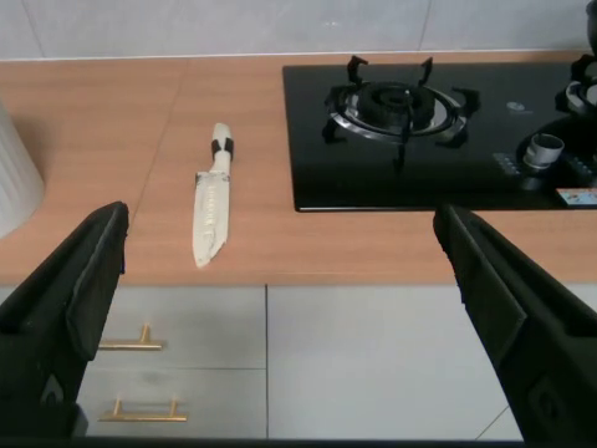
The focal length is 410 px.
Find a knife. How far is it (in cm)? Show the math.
Pixel: (210, 217)
Edges: (195, 194), (228, 196)
Size in pixels = sqrt((228 - 195)^2 + (196 - 194)^2) = 33 px
Actual size ≈ 3.9 cm
Depth = focal length * actual size / size in pixels = 410 * 3.9 / 33 = 48.5 cm
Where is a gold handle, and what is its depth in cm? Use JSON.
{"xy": [144, 344], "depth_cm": 50.5}
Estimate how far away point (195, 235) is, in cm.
43.9
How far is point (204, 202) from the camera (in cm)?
47.1
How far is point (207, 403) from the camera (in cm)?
67.1
